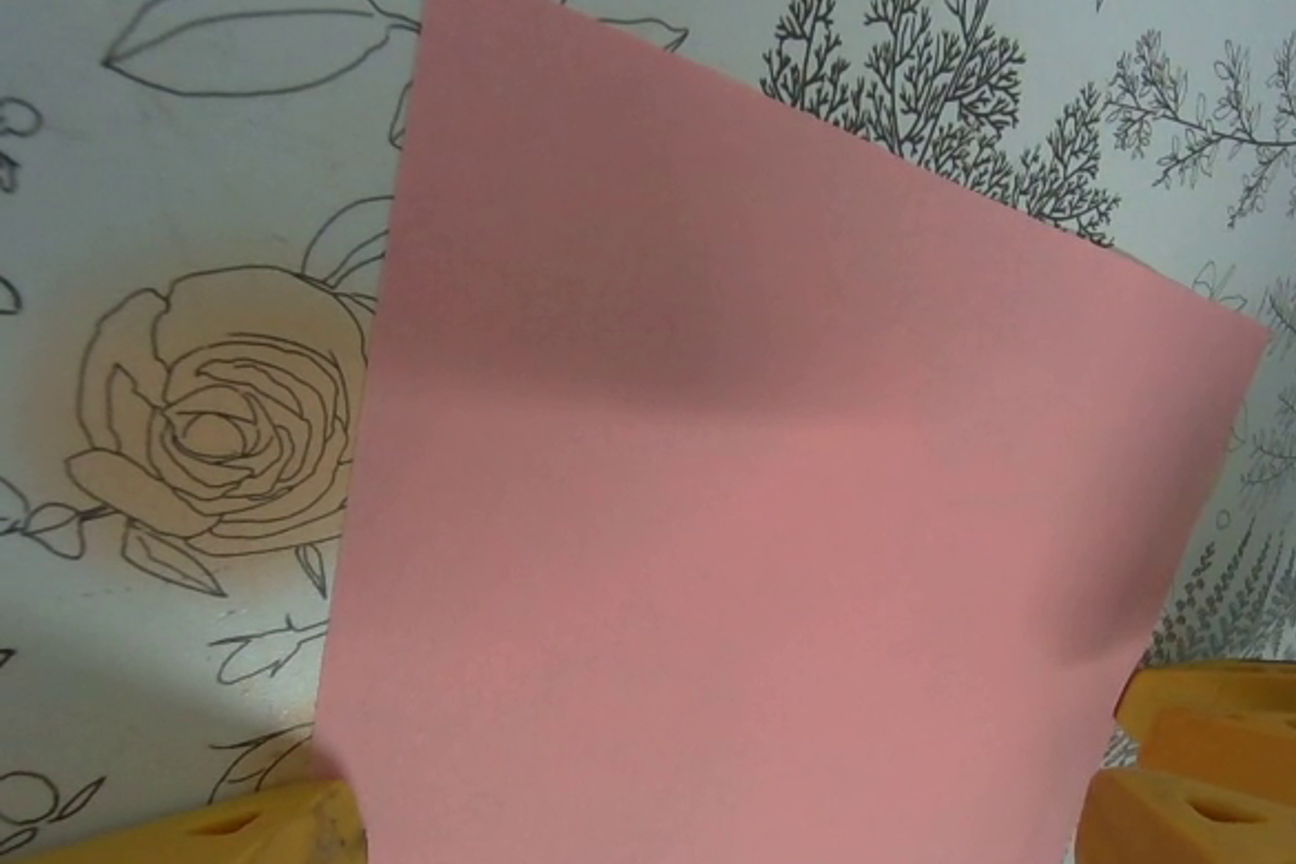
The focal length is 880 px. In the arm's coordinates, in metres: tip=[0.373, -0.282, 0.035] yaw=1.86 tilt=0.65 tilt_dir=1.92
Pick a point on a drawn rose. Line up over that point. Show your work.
Drawn rose: pixel (218, 386)
Going straight down, the gripper lands at: (601, 708)
Gap right in the picture: about -0.033 m
Gap up in the picture: about 0.050 m
Picture right, in the arm's axes = (cos(yaw), sin(yaw)) = (cos(1.86), sin(1.86)) = (-0.285, 0.958)
Picture up, in the arm's axes = (-sin(yaw), cos(yaw)) = (-0.958, -0.285)
Move = gap right * picture right + gap up * picture up = -0.033 * (-0.285, 0.958) + 0.050 * (-0.958, -0.285) = (-0.038, -0.046) m
Target = tip + move = (0.373, -0.282) + (-0.038, -0.046) = (0.335, -0.328) m
Distance to move = sqrt((-0.038)^2 + (-0.046)^2) = 0.060 m
Lined up before the move (within 0.02 m)? 0.060 >= 0.02, so no
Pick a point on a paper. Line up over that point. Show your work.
Paper: pixel (785, 470)
Going straight down, the gripper lands at: (601, 708)
Gap right in the picture: about 0.030 m
Gap up in the picture: about 0.025 m
Picture right, in the arm's axes = (cos(yaw), sin(yaw)) = (cos(1.86), sin(1.86)) = (-0.285, 0.958)
Picture up, in the arm's axes = (-sin(yaw), cos(yaw)) = (-0.958, -0.285)
Move = gap right * picture right + gap up * picture up = 0.030 * (-0.285, 0.958) + 0.025 * (-0.958, -0.285) = (-0.033, 0.022) m
Target = tip + move = (0.373, -0.282) + (-0.033, 0.022) = (0.340, -0.260) m
Distance to move = sqrt((-0.033)^2 + 0.022^2) = 0.040 m
Lined up before the move (within 0.02 m)? 0.040 >= 0.02, so no
